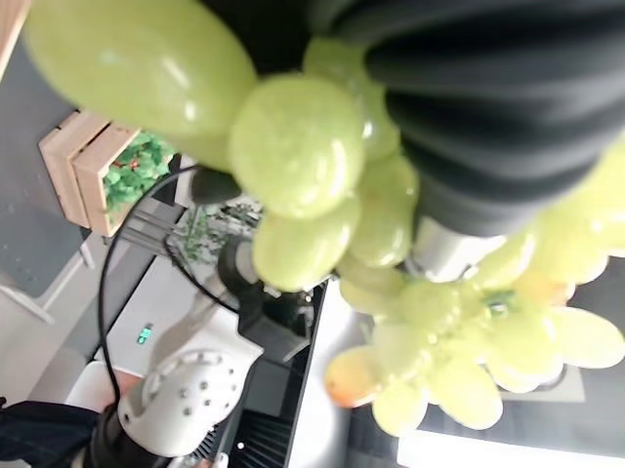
How far away does pixel (562, 265) sit from the point where this was shot? Round it. around 10 cm
From the camera, how far is pixel (295, 136)? Round it. around 6 cm
Say the depth of pixel (290, 106). Round it. around 6 cm
Guess how far pixel (525, 125) is from the lens. Round it. around 5 cm
